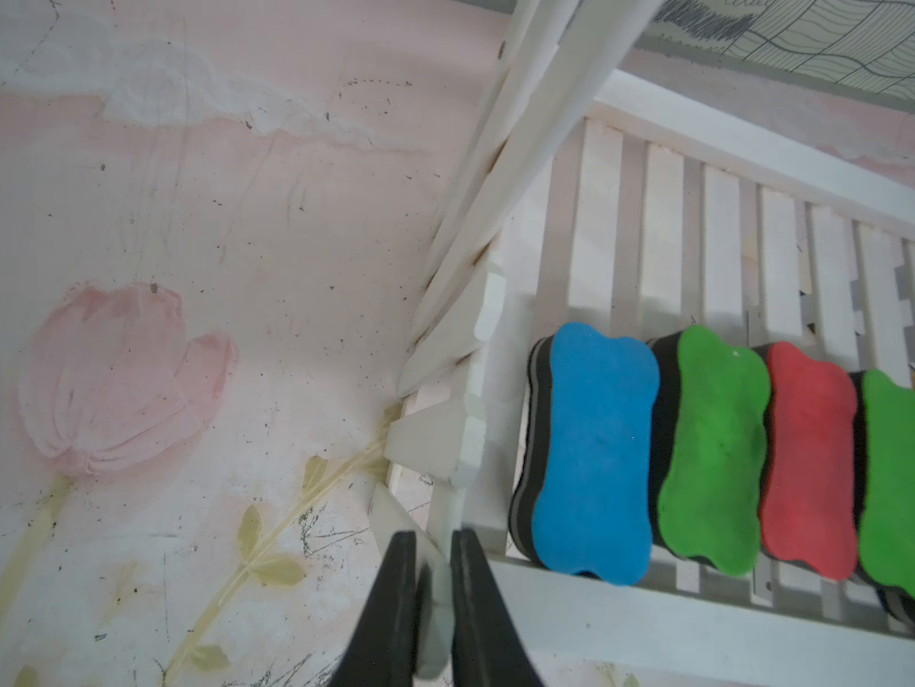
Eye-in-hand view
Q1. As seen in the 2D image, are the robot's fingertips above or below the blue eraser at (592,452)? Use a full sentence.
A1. In the 2D image, the robot's fingertips are below the blue eraser at (592,452).

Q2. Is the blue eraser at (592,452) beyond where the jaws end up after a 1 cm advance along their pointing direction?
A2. yes

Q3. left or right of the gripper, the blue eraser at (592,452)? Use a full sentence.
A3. With the gripper as reference, the blue eraser at (592,452) sits to the right.

